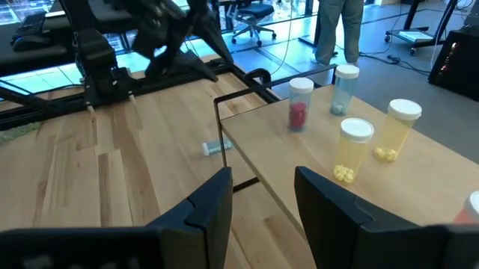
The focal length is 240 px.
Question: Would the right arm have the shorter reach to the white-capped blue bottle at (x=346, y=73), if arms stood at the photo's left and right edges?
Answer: Yes

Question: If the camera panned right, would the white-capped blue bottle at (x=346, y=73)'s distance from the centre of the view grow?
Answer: No

